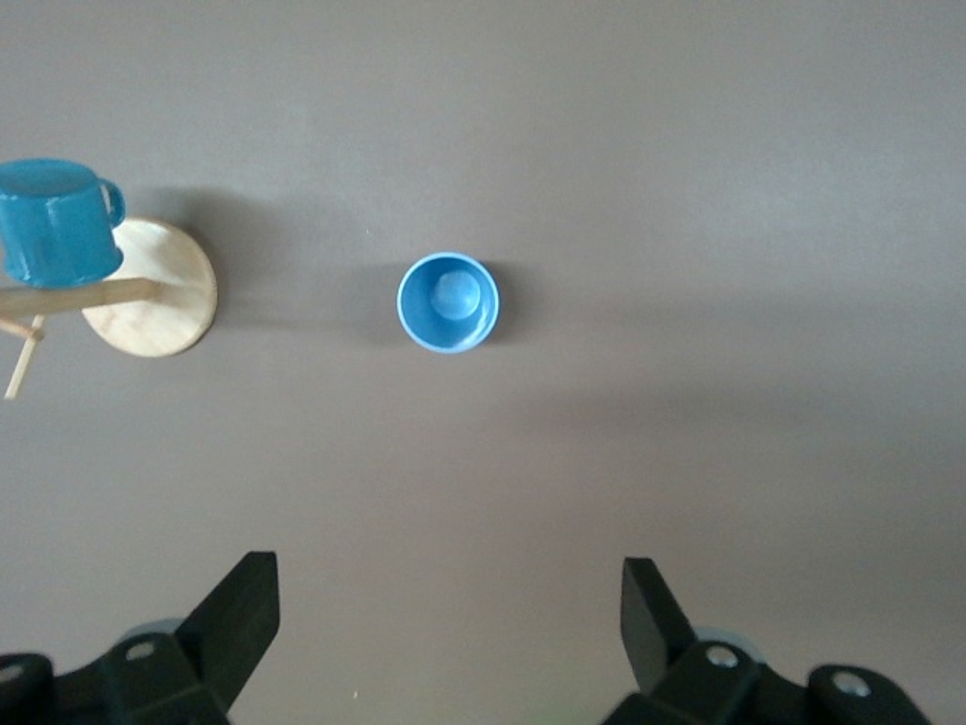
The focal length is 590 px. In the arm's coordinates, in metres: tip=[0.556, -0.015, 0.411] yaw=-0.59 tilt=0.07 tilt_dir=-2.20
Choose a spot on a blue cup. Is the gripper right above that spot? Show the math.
Blue cup: at (62, 212)
Where the gripper would land: (478, 367)
Gap right in the image ≈ -0.279 m
Gap up in the image ≈ 0.138 m
Image right, in the arm's axes = (cos(yaw), sin(yaw)) = (cos(-0.59), sin(-0.59)) = (0.831, -0.556)
Image up, in the arm's axes = (-sin(yaw), cos(yaw)) = (0.556, 0.831)
Move = gap right × image right + gap up × image up = -0.279 × (0.831, -0.556) + 0.138 × (0.556, 0.831) = (-0.155, 0.270) m
Goal = tip + move = (0.556, -0.015) + (-0.155, 0.270) = (0.401, 0.255) m
Length of the move = √((-0.155)² + 0.270²) = 0.311 m
Lined up (within 0.02 m)? 0.311 ≥ 0.02, so no
